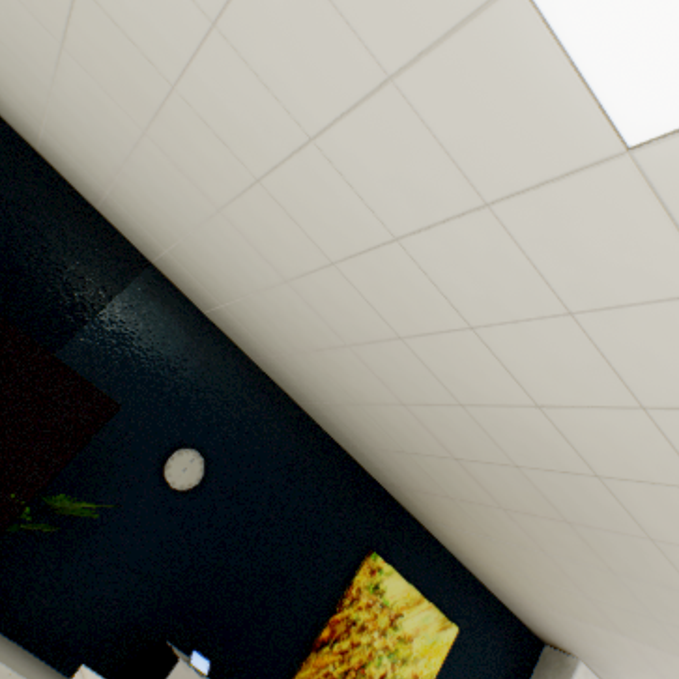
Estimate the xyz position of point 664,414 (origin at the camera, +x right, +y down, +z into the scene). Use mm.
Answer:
(1194, 268, 2170)

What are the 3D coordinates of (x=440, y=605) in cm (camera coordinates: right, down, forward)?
(87, 225, 525)

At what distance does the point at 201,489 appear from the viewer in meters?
4.29

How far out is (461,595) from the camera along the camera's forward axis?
17.6ft

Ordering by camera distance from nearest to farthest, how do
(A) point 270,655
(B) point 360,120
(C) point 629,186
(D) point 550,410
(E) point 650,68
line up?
(E) point 650,68, (C) point 629,186, (B) point 360,120, (D) point 550,410, (A) point 270,655

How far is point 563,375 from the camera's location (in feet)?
7.72

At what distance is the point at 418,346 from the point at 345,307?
1.39 feet

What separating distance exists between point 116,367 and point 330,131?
8.63 ft

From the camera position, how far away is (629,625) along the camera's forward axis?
13.4 ft

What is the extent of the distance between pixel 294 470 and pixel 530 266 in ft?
10.2

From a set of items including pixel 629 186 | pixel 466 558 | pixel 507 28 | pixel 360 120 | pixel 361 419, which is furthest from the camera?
pixel 466 558

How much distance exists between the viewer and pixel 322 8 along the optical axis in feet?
5.52

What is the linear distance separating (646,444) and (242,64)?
2.12m

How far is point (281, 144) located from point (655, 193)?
53.8 inches

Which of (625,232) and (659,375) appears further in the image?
(659,375)

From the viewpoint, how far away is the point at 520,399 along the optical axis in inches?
106

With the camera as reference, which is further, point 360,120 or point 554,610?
point 554,610

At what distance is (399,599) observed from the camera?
4996mm

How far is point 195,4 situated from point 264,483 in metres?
3.36

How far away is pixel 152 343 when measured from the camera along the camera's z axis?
4.19m

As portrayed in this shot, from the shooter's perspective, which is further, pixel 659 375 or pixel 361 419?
pixel 361 419

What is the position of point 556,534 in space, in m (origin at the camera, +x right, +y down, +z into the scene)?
(1.31, 1.15, 3.62)

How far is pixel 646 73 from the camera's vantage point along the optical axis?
129 centimetres
